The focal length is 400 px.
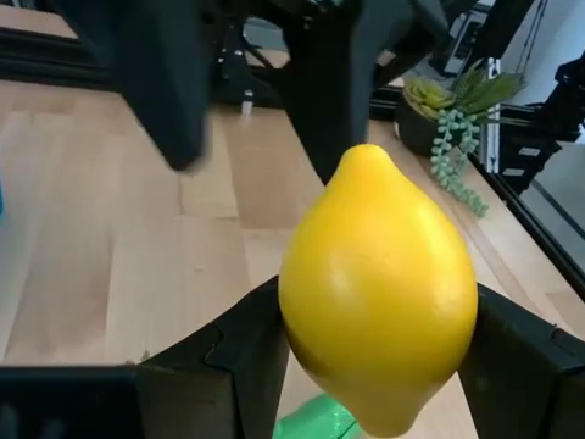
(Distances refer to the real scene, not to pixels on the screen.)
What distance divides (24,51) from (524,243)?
56.4cm

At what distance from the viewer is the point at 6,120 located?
372 mm

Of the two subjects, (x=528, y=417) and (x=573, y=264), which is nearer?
(x=528, y=417)

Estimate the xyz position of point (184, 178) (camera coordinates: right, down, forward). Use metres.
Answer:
(-0.096, -0.037, 0.367)

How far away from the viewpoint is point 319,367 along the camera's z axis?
0.260 feet

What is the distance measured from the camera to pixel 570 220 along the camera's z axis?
2.035m

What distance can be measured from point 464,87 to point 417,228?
44.5 centimetres

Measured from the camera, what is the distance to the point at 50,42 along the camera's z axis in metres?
0.454

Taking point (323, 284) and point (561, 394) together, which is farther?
point (323, 284)

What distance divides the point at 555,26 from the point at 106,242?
3.331 m

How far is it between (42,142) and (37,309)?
0.173 m

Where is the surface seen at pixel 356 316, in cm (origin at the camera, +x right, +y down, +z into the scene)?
(1.2, 1.8, 7.4)

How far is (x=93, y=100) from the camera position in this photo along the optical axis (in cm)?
42.2

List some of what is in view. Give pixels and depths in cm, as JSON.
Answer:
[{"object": "lemon", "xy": [375, 287], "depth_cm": 7.3}]

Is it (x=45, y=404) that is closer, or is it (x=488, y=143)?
(x=45, y=404)

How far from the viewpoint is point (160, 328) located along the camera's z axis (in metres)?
0.260

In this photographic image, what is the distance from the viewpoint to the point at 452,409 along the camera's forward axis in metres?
0.257

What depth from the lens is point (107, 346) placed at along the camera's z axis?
0.806 ft
